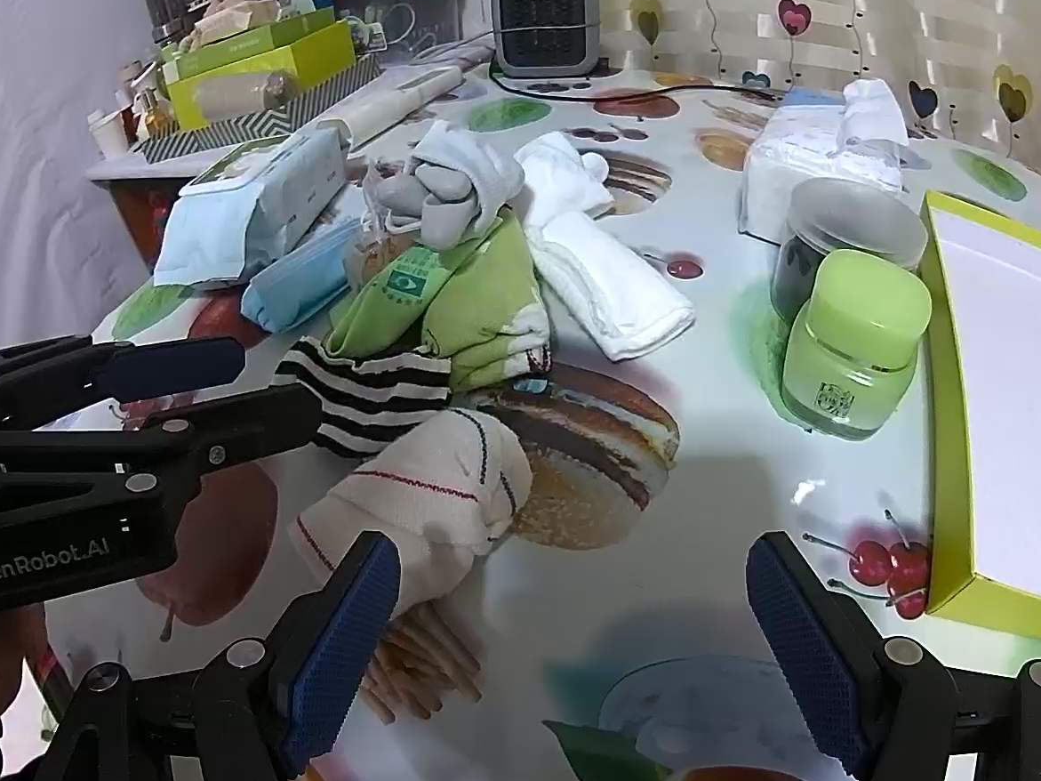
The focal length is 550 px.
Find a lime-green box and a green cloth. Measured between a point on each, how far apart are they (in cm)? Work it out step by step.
Lime-green box: pixel (1018, 405), depth ≈ 20.9 cm
Green cloth: pixel (484, 320), depth ≈ 22.2 cm
Offset across the image ≈ 26.6 cm
Depth offset = 22.2 - 20.9 = 1.3 cm
Distance = √(offset across the image² + depth offset²) = √(26.6² + 1.3²) = 26.6 cm
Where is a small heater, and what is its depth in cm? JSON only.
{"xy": [544, 7], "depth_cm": 48.6}
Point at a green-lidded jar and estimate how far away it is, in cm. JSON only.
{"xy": [850, 360], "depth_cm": 18.1}
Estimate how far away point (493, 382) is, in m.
0.232
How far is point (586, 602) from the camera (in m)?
0.173
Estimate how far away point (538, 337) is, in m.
0.223
